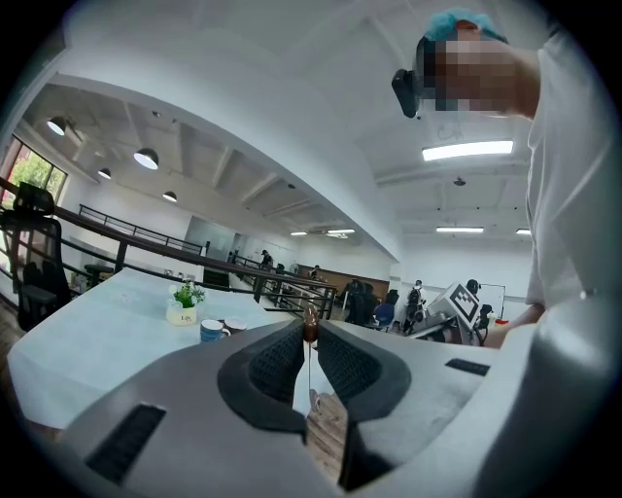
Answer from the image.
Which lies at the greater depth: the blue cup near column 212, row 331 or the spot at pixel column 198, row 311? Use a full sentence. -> Seen from the camera, of the blue cup near column 212, row 331 and the spot at pixel column 198, row 311 the further one is the spot at pixel column 198, row 311.
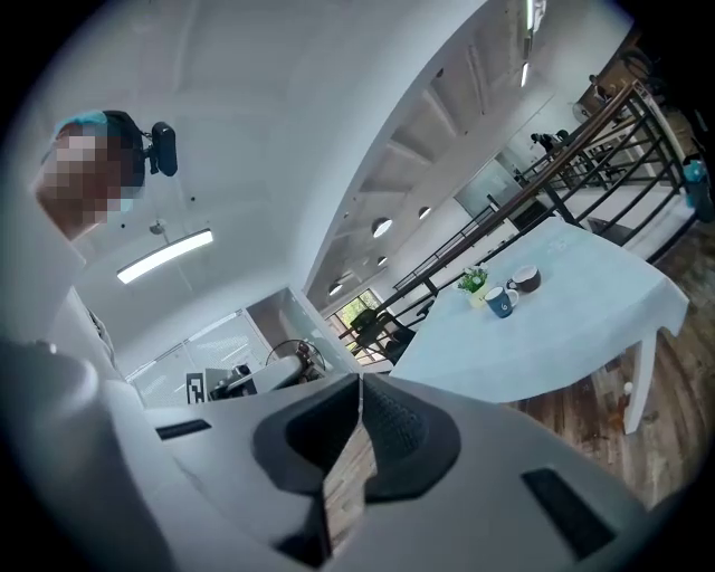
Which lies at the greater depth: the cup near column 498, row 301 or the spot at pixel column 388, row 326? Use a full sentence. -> Seen from the camera, of the cup near column 498, row 301 and the spot at pixel column 388, row 326 the further one is the spot at pixel column 388, row 326.
